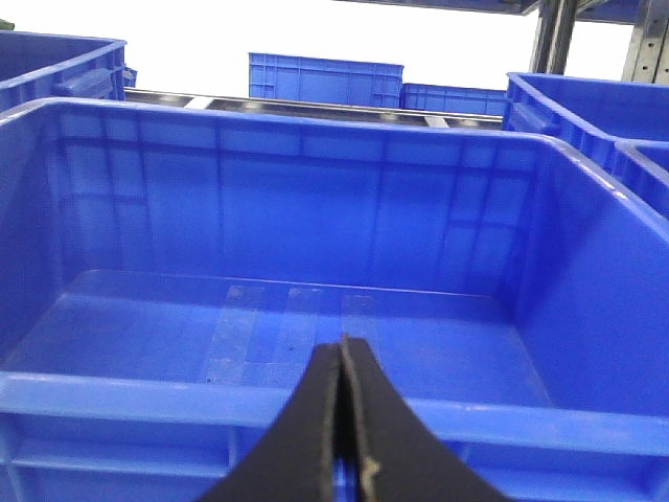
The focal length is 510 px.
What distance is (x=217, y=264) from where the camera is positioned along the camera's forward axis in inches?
18.46

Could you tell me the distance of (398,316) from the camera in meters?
0.45

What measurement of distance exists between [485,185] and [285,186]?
16.8cm

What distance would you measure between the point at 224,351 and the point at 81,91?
1.126 ft

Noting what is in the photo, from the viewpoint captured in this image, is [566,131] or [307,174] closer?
[307,174]

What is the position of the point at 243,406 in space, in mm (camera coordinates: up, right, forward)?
(-47, -27, 145)

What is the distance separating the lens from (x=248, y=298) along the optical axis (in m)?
0.45

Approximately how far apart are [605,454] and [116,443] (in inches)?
5.75

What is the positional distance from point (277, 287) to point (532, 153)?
0.25 metres

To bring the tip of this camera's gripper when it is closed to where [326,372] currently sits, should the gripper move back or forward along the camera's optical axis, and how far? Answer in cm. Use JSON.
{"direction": "back", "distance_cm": 2.1}

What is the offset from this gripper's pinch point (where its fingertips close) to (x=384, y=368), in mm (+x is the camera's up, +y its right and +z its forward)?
(-66, 34, 272)

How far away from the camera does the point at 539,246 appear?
1.349ft

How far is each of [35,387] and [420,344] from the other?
1.026 ft

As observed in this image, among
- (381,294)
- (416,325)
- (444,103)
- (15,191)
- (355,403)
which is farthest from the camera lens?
(444,103)

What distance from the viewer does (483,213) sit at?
17.46 inches

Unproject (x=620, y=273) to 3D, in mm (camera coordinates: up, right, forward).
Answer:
(-20, 167, 306)

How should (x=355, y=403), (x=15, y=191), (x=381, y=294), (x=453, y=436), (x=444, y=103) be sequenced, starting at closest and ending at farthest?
(x=355, y=403) < (x=453, y=436) < (x=15, y=191) < (x=381, y=294) < (x=444, y=103)

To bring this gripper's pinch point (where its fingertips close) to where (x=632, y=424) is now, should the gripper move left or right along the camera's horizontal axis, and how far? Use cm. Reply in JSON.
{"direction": "right", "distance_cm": 8.5}

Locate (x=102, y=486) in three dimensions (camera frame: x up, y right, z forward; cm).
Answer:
(-8.1, -7.7, 16.9)

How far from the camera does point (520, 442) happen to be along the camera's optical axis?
0.469 ft

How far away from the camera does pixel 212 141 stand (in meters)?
0.42

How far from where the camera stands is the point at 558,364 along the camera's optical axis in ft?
1.20

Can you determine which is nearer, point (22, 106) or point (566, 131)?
point (22, 106)

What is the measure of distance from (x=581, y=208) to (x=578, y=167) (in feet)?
0.10

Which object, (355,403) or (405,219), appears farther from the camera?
(405,219)

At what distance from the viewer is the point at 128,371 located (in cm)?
36.6

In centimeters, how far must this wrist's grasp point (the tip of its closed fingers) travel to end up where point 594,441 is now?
7.9
